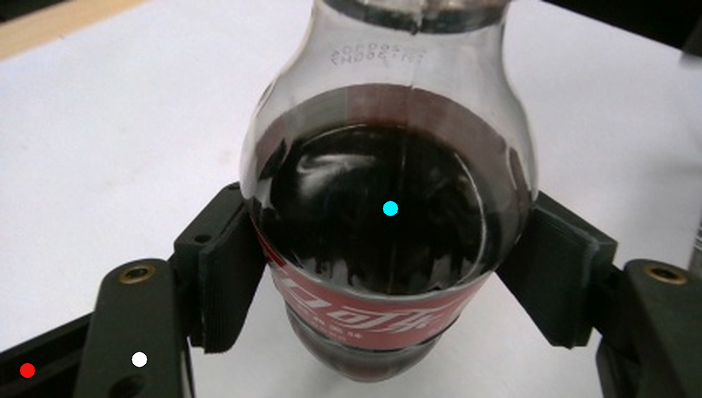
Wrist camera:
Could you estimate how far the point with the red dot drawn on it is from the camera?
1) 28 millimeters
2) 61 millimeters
2) 61 millimeters

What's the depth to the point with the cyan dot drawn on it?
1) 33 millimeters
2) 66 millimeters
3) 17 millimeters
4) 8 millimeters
2) 66 millimeters

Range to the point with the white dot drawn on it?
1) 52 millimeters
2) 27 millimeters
1) 52 millimeters

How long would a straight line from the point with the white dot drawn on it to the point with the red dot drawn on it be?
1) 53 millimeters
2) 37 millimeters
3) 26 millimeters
3) 26 millimeters

